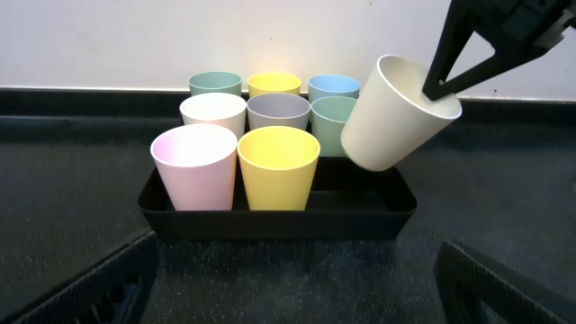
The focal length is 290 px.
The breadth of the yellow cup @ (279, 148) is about 63mm.
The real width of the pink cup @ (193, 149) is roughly 64mm.
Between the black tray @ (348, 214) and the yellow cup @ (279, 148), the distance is 94mm.
